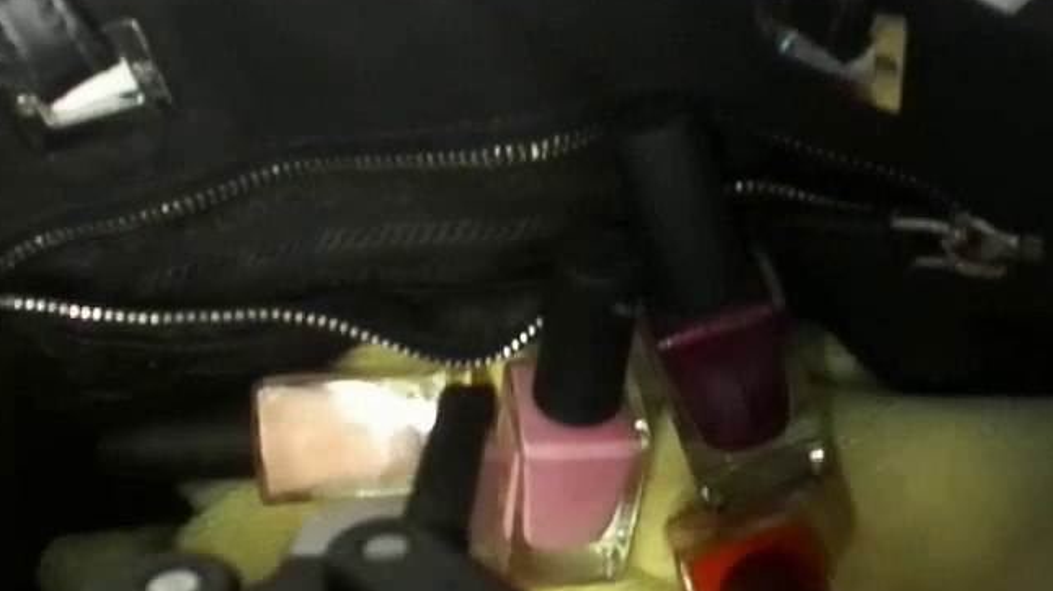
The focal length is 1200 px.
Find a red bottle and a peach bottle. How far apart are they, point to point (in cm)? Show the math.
Red bottle: pixel (738, 567), depth ≈ 22.0 cm
Peach bottle: pixel (338, 443), depth ≈ 25.0 cm
Difference across the image ≈ 8.2 cm
Depth difference = 25.0 − 22.0 = 3.0 cm
Distance = √(difference across the image² + depth difference²) = √(8.2² + 3.0²) = 8.7 cm
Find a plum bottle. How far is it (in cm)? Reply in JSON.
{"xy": [722, 384], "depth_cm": 22.3}
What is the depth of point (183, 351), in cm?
24.0
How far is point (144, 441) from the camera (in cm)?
25.8
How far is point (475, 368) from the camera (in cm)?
24.3
